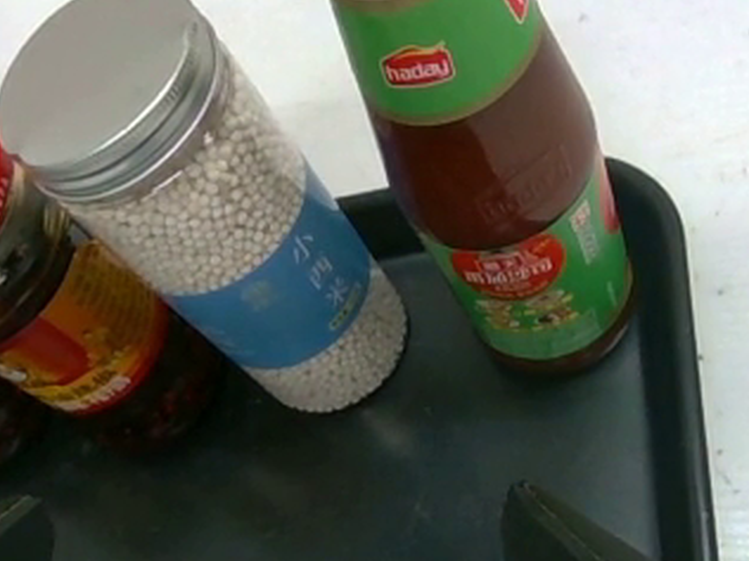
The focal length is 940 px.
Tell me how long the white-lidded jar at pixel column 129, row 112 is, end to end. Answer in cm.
15.4cm
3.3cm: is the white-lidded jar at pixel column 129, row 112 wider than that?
Yep
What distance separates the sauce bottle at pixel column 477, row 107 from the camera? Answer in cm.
19.6cm
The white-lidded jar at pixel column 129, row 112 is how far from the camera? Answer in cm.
20.7cm
